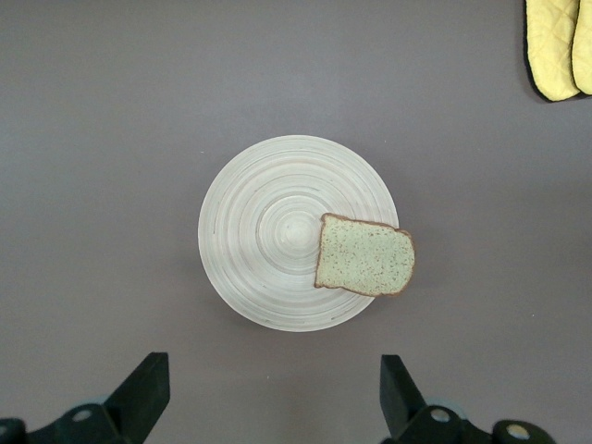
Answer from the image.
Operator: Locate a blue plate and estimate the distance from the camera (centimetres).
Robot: not found
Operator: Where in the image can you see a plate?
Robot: (x=268, y=250)
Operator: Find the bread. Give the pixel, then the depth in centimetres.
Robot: (x=365, y=257), 52.7 cm
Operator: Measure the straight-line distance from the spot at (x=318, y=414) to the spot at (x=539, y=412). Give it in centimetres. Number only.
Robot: 38.6
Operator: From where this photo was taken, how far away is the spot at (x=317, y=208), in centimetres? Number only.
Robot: 55.4
